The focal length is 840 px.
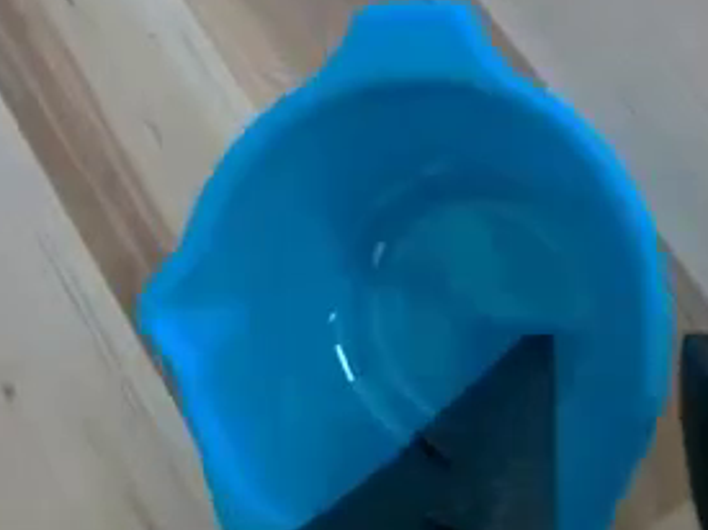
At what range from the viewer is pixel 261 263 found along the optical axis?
0.130m

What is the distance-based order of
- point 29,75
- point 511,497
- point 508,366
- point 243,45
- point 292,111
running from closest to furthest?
point 511,497 < point 508,366 < point 292,111 < point 243,45 < point 29,75

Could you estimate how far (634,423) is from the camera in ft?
0.324

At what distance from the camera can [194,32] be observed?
0.166 m

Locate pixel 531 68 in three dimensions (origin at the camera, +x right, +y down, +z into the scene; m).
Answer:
(0.029, -0.032, 0.134)

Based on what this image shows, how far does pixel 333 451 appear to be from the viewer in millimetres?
128

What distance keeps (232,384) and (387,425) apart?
0.087 ft

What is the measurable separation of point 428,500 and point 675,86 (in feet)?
0.282

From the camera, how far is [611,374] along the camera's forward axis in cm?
10.6

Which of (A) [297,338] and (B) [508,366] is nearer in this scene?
(B) [508,366]

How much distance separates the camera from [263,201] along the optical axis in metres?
0.125

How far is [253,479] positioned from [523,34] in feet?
0.261

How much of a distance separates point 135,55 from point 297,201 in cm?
6.3

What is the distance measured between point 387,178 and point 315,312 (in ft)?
0.081

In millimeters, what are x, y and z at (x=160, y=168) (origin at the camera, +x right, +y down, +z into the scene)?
(-35, -18, 168)

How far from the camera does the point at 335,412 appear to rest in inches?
5.26

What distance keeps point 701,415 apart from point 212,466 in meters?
0.065

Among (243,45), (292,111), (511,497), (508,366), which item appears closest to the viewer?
(511,497)

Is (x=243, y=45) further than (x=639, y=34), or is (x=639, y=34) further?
(x=243, y=45)

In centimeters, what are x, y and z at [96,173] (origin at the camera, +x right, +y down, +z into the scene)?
(-4.8, -1.8, 17.5)

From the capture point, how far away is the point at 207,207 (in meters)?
0.124

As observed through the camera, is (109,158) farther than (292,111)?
Yes

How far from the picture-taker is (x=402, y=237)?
0.138 m
